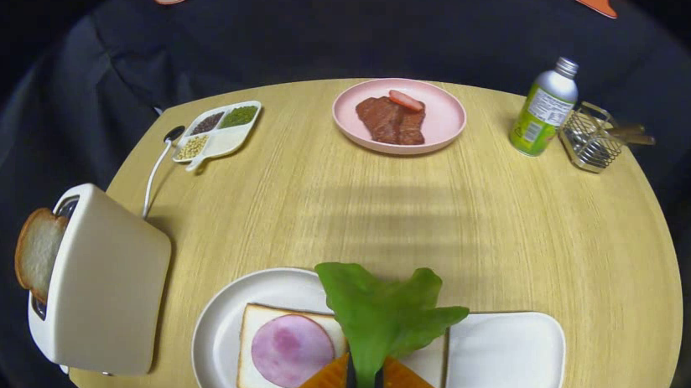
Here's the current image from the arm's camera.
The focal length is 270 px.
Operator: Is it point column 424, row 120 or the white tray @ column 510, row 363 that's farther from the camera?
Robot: Point column 424, row 120.
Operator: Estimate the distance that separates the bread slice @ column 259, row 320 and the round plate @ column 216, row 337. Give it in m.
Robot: Around 0.061 m.
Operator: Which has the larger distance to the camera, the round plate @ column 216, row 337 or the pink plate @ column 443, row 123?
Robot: The pink plate.
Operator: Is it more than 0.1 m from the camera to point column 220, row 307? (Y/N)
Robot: Y.
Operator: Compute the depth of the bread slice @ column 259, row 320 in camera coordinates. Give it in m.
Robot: Around 0.237 m.
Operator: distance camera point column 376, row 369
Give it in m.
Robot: Around 0.106 m.
